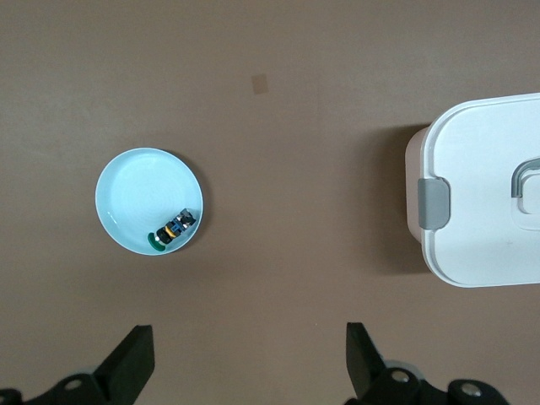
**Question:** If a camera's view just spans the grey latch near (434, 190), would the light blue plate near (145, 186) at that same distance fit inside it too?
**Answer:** no

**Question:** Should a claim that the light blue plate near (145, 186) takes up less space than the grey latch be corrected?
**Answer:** yes

